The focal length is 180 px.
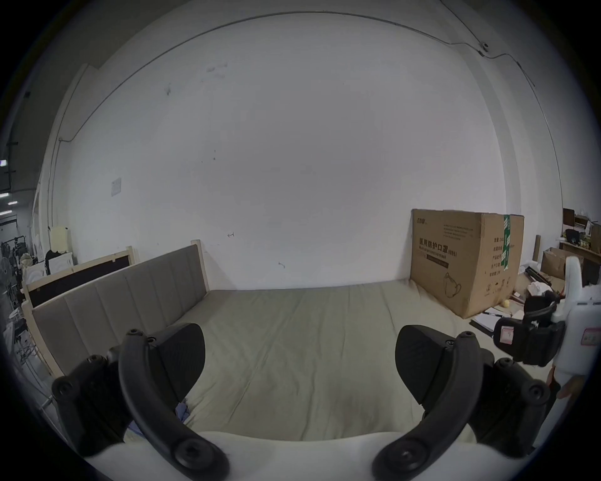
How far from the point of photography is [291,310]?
0.88 metres

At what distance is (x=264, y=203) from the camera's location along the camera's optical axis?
109.6 centimetres

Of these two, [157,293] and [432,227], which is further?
[432,227]

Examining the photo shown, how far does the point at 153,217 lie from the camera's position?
112.9 cm

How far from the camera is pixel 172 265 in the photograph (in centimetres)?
82.6

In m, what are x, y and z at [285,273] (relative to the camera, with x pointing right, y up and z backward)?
(-0.105, -0.217, -1.166)

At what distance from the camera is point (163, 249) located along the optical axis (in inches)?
46.13

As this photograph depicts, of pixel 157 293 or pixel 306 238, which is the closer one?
pixel 157 293

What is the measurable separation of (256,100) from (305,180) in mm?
712

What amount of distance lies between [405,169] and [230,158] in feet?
3.91

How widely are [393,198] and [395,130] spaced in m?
0.50

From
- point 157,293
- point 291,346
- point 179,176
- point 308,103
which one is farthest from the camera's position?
point 179,176

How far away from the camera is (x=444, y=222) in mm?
736

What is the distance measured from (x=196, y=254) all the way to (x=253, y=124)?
962 mm

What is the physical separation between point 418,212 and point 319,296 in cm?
84.1

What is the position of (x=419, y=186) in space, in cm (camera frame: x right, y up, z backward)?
(83.6, 38.8, -103.5)

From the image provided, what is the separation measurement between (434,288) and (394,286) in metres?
0.27

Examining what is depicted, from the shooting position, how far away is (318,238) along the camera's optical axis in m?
1.12

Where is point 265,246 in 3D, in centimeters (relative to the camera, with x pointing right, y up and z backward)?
(-22.7, -3.5, -114.2)

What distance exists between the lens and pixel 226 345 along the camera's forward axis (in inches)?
23.86

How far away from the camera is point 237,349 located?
0.59m

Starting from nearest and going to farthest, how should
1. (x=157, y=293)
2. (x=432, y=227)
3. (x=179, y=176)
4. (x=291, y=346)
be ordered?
(x=291, y=346) → (x=157, y=293) → (x=432, y=227) → (x=179, y=176)

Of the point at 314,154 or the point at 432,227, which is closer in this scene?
the point at 432,227
